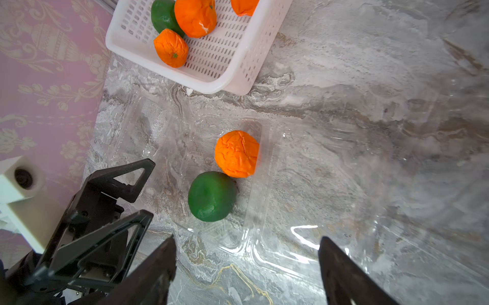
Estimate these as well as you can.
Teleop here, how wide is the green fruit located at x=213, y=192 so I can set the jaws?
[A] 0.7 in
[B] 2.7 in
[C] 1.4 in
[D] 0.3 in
B
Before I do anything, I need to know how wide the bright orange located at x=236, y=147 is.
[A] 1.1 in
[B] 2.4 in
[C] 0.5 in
B
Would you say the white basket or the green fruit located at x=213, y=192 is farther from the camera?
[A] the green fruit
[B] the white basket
B
